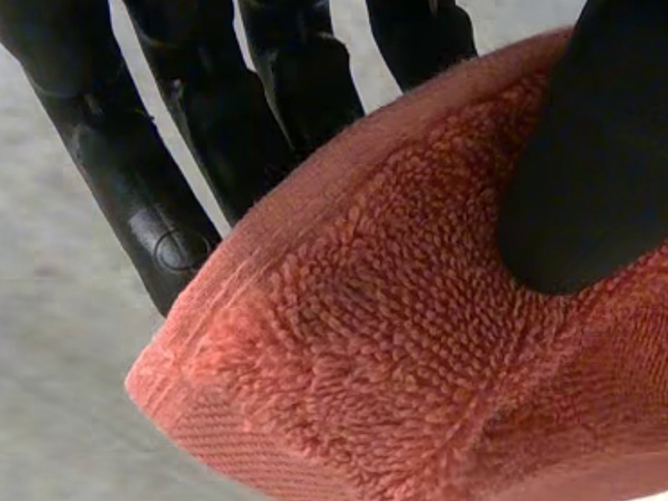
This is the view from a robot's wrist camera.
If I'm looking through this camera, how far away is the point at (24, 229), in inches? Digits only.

24.4

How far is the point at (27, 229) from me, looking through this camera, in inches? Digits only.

24.4

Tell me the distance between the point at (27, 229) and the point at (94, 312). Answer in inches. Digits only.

3.6

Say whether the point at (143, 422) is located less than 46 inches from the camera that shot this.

Yep.

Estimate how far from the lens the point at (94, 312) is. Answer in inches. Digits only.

23.9

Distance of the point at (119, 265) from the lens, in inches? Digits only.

24.8

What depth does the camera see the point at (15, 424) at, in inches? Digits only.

22.0

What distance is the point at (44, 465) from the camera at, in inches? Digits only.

21.8

